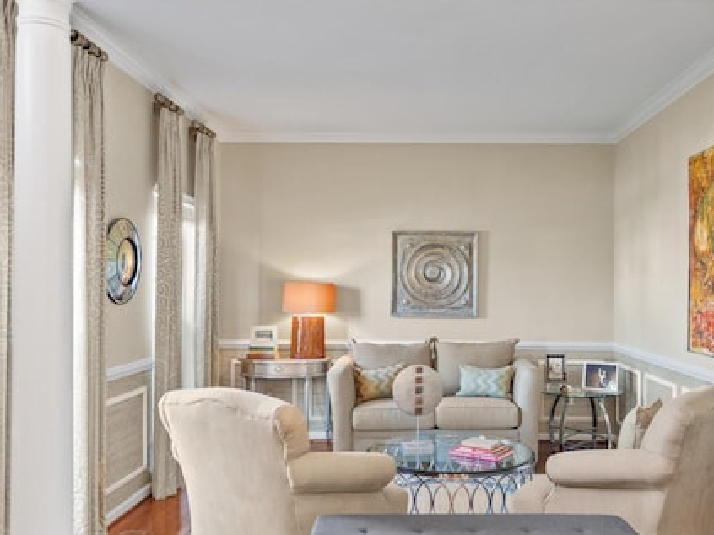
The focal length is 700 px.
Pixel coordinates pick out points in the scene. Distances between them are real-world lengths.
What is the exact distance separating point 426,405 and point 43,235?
2.19m

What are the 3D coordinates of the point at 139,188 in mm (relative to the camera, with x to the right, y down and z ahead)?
(-1417, -518, 4769)

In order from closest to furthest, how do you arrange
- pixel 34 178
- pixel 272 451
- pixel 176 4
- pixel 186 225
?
pixel 34 178 → pixel 272 451 → pixel 176 4 → pixel 186 225

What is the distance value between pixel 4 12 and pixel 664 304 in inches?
174

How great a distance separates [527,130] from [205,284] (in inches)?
124

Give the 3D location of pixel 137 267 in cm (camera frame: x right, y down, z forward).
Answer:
(-142, 0, 472)

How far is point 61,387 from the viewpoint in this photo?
2.33m

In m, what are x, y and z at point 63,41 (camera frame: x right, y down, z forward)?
(-0.94, -0.73, 2.37)

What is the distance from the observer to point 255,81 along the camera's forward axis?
5.00 metres

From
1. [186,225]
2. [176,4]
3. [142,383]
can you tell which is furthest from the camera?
[186,225]

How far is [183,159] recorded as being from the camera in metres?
5.43

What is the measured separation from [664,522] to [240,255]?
4.71 metres

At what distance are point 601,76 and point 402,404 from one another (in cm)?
261

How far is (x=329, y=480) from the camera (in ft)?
9.65

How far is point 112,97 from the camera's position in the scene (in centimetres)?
441

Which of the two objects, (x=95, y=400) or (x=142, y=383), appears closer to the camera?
(x=95, y=400)

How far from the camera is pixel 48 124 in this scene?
2316mm

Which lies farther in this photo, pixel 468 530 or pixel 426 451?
pixel 426 451

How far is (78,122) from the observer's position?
3841mm

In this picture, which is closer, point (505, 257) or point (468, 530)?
point (468, 530)

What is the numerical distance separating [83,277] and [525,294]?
4017mm

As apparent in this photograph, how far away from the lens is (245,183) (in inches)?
266

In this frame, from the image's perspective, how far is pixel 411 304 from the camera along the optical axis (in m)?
6.58
